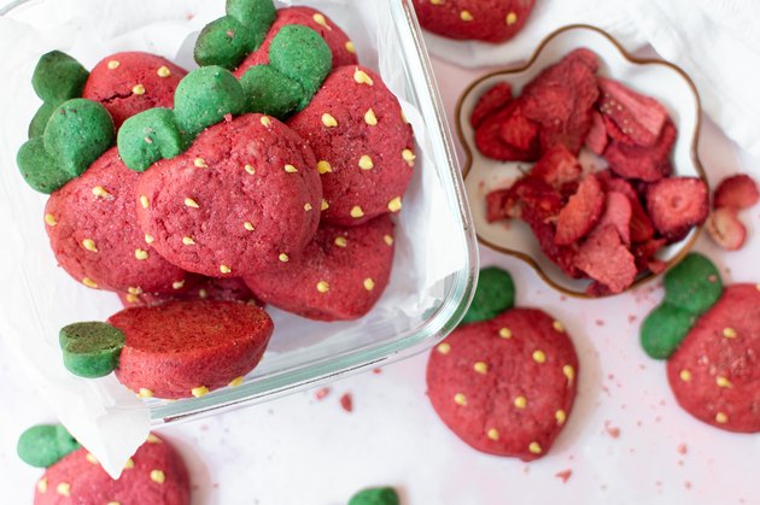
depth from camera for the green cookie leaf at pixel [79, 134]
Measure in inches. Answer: 13.6
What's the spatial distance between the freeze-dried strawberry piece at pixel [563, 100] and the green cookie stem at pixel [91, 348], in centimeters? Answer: 19.1
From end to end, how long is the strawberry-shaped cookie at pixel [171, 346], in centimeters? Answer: 6.3
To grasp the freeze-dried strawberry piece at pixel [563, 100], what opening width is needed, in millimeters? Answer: 26
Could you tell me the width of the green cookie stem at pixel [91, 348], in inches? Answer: 0.7
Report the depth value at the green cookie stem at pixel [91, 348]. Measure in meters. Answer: 0.342
